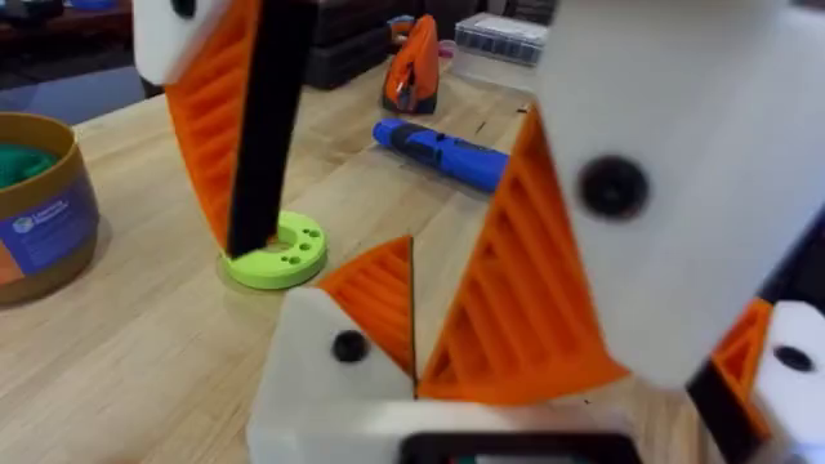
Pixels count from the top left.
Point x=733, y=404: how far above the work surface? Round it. Its height is 0.17 m.
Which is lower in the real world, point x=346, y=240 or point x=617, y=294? It's point x=346, y=240.
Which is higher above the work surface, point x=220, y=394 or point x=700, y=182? It's point x=700, y=182.
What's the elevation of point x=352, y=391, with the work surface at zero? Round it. It's 0.19 m up.
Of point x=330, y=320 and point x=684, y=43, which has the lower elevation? It's point x=330, y=320.
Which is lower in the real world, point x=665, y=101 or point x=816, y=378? It's point x=816, y=378.
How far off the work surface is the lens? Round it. It's 0.28 m up.
